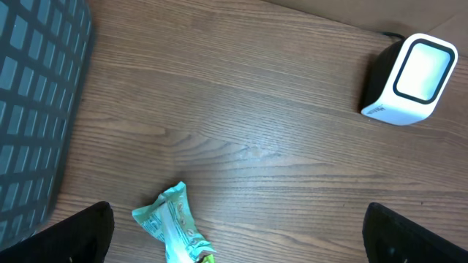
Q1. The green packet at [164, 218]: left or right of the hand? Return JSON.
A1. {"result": "left"}

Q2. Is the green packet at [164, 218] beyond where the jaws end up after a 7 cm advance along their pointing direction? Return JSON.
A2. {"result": true}

